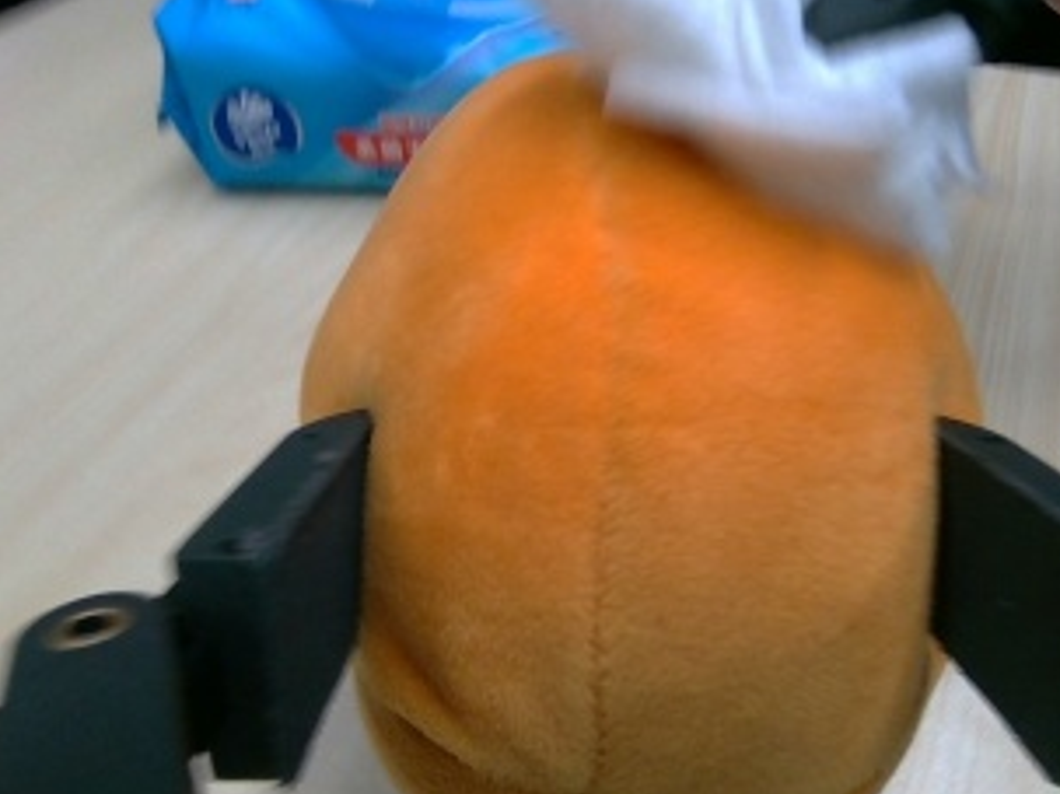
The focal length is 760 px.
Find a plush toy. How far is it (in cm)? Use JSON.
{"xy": [655, 365], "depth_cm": 6.8}
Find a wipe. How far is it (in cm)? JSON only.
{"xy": [834, 124], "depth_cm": 7.5}
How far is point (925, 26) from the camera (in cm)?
7.7
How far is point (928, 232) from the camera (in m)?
0.076
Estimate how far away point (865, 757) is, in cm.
7.6
